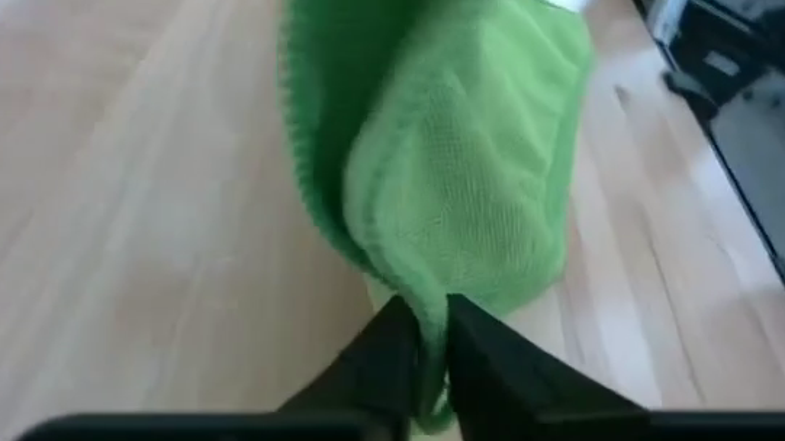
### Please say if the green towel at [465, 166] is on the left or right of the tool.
Measured against the claw, the green towel lies right.

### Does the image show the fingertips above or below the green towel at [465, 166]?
The fingertips appear below the green towel at [465, 166] in the image.

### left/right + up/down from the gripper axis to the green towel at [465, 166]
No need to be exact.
The in-plane displacement from the gripper axis to the green towel at [465, 166] amounts to 0.01 m right and 0.03 m up.

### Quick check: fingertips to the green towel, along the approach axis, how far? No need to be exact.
Only counting the approach direction, the green towel is forward of the fingertip plane by 0.04 m.

